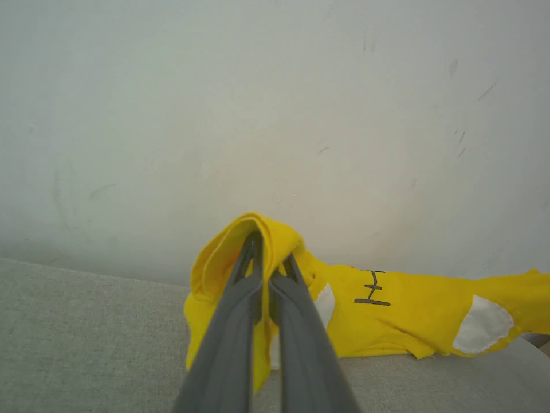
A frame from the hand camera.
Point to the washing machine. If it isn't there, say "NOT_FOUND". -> NOT_FOUND
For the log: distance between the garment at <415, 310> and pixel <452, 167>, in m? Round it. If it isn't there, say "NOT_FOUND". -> 0.19
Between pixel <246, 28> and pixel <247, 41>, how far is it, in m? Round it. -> 0.01
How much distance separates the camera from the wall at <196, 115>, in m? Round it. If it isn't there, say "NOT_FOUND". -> 0.26
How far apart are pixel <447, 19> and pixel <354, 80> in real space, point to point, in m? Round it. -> 0.10
